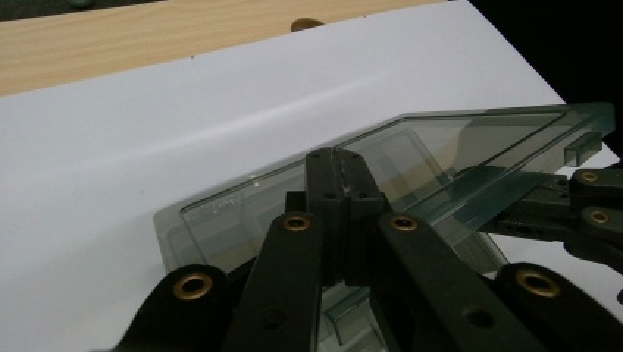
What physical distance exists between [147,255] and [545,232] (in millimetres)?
215

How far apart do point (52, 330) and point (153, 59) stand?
0.763ft

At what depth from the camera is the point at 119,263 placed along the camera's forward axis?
0.662 feet

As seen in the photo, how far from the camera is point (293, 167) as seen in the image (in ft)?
0.852

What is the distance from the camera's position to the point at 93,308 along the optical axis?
18.8cm

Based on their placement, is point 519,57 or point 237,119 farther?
point 519,57

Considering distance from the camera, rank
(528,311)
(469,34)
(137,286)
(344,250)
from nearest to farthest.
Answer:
(528,311), (344,250), (137,286), (469,34)

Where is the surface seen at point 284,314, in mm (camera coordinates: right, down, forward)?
(-4, 22, 49)

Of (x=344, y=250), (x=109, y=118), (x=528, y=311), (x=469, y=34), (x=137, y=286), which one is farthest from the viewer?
(x=469, y=34)

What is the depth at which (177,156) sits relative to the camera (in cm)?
24.3

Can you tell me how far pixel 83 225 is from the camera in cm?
20.7

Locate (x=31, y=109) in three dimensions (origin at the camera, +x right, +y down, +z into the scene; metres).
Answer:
(-0.204, -0.048, 0.231)

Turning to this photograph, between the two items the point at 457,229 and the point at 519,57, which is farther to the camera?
the point at 519,57

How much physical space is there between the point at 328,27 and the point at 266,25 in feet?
0.232

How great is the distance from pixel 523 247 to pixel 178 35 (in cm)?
38.6

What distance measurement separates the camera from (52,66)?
271mm

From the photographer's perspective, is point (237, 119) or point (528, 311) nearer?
point (528, 311)

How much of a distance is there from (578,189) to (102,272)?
249mm

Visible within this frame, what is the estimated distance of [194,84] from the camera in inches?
10.78

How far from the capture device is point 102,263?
0.655 feet

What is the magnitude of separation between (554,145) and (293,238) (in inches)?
4.08

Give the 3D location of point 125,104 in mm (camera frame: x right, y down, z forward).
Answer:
(-146, -56, 250)

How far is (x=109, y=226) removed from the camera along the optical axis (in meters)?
0.210
